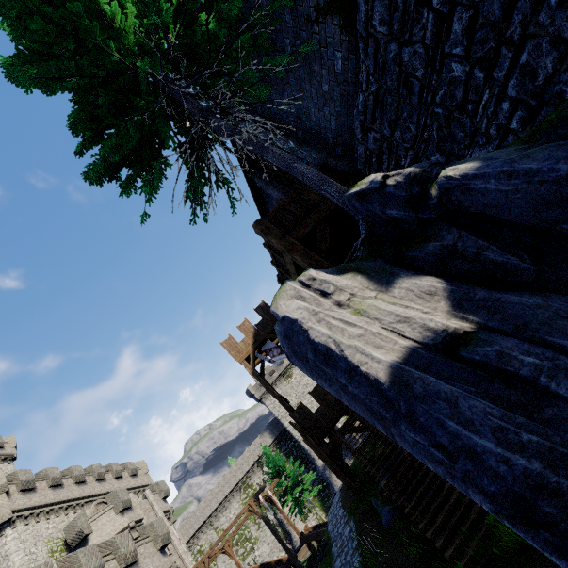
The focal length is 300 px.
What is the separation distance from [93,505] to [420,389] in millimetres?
41980

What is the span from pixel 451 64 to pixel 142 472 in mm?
52232

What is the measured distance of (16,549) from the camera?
2311 cm

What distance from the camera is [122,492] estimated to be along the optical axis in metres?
29.4

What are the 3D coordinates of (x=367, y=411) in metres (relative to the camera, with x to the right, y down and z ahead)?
(0.78, 1.17, 2.81)

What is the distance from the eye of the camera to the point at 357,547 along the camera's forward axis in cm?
1329

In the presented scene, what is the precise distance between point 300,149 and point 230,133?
3798mm

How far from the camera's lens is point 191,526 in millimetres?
51003

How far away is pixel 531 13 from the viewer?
3.25 m

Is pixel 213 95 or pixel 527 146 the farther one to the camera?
pixel 213 95

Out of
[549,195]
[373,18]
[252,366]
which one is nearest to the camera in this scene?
[549,195]

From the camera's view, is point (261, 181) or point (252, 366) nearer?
point (261, 181)

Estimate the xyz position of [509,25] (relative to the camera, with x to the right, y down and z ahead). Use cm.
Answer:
(264, -303, 348)

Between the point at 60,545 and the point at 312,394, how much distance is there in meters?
25.5

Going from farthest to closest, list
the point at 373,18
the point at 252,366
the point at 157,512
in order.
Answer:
1. the point at 157,512
2. the point at 252,366
3. the point at 373,18

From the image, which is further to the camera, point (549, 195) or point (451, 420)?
point (549, 195)

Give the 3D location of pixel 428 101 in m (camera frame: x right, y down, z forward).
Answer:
(2.44, -3.09, 5.05)

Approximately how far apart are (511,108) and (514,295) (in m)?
3.00

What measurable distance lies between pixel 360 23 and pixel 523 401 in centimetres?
627

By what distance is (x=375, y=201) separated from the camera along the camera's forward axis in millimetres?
3630

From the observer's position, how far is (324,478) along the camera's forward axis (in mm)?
48575

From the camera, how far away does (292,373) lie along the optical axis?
186 ft

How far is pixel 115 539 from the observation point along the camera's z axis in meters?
19.3
